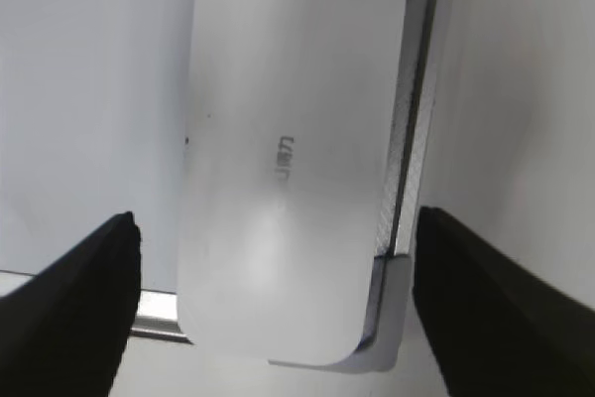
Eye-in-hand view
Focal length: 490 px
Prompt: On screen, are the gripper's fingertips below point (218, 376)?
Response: No

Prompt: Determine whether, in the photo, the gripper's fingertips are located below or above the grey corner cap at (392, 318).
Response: Above

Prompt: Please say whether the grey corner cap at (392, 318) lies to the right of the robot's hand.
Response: Yes

